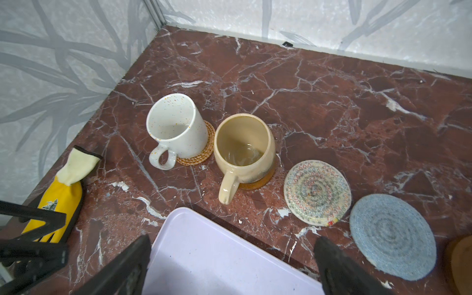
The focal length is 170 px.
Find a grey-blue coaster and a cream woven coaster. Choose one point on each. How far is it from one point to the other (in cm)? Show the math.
Grey-blue coaster: at (392, 236), depth ~ 24.6 cm
Cream woven coaster: at (316, 191), depth ~ 28.7 cm
Gap in the image plane ~ 10.7 cm
Depth gap = 28.7 - 24.6 = 4.1 cm
Distance = sqrt(gap in the image plane**2 + depth gap**2) = sqrt(10.7**2 + 4.1**2) = 11.5 cm
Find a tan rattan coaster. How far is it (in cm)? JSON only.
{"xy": [203, 154], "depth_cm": 35.2}
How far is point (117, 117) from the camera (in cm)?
44.4
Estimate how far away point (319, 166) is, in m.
0.30
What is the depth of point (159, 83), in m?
0.46
